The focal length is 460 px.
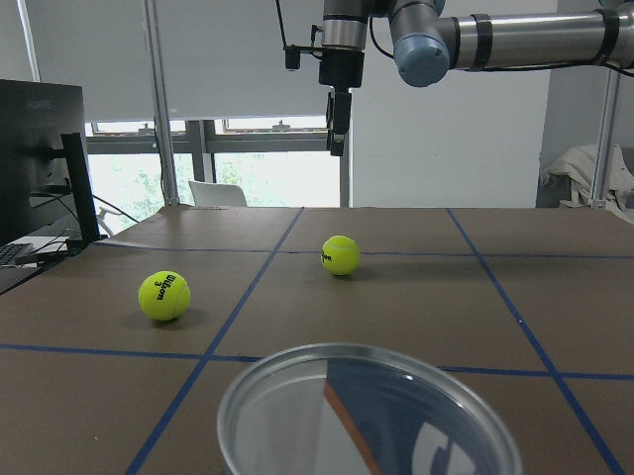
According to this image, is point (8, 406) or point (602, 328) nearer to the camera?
point (8, 406)

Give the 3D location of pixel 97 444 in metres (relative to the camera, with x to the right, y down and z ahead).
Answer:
(-0.198, 0.186, 0.414)

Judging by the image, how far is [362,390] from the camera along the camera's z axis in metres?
0.47

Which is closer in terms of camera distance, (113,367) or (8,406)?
(8,406)

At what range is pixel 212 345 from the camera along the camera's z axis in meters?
0.58

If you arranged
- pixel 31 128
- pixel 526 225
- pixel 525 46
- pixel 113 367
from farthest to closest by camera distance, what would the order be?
pixel 526 225
pixel 31 128
pixel 525 46
pixel 113 367

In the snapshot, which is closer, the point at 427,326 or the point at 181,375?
the point at 181,375

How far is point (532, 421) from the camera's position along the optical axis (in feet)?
1.43

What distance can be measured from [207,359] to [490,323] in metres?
0.38

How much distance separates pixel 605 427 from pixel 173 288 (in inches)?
20.39

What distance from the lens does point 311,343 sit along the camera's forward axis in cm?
56.1

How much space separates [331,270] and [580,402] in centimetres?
41.7

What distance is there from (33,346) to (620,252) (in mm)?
1002

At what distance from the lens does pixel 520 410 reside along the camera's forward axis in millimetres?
451

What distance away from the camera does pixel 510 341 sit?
57.6cm

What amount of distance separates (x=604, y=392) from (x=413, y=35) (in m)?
0.51

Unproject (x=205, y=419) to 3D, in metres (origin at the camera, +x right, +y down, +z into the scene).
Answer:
(-0.108, 0.174, 0.446)

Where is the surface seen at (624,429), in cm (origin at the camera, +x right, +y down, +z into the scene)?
(28.3, 17.5, 42.0)

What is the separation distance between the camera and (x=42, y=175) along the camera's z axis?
101.6 cm

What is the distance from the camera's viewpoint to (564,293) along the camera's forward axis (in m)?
0.71

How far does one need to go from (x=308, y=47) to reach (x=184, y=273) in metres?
0.44

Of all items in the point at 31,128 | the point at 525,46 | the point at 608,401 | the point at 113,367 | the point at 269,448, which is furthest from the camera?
the point at 31,128

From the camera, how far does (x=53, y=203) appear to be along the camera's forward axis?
1061mm
